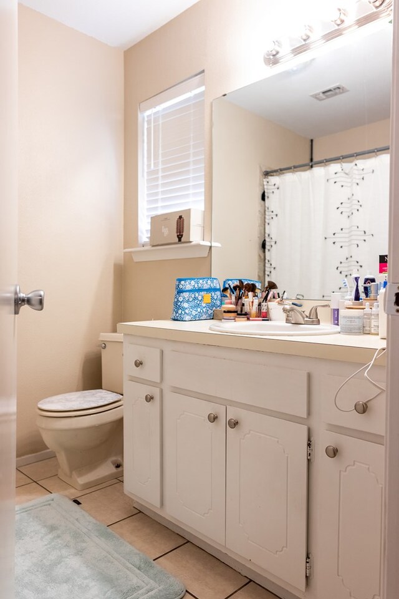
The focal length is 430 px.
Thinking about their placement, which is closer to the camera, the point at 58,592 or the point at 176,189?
the point at 58,592

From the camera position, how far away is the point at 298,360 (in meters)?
1.25

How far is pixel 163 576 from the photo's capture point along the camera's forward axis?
1.47 metres

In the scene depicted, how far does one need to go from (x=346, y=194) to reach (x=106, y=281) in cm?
162

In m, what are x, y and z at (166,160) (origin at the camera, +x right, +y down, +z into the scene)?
(-0.20, -0.84, 2.62)

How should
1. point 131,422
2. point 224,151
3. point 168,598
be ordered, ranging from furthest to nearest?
point 224,151 → point 131,422 → point 168,598

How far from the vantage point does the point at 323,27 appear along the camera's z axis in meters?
1.79

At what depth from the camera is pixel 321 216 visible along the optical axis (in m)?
1.86

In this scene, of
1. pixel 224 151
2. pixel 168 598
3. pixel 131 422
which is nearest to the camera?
pixel 168 598

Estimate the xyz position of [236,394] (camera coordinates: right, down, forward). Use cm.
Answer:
(12, 31, 141)

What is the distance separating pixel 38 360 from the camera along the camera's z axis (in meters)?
2.49

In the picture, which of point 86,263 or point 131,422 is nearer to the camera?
point 131,422

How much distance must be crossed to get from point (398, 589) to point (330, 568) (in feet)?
2.17

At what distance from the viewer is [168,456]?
1674 mm

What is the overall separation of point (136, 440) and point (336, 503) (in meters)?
0.91

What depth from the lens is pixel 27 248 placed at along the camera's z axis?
2416 millimetres

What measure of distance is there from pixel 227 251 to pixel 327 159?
671mm

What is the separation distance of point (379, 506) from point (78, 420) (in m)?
1.40

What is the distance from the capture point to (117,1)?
233cm

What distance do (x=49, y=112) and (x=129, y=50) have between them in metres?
0.75

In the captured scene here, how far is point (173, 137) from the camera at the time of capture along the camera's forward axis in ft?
8.44

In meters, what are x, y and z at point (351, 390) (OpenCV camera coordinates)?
(0.40, 0.24, 1.14)
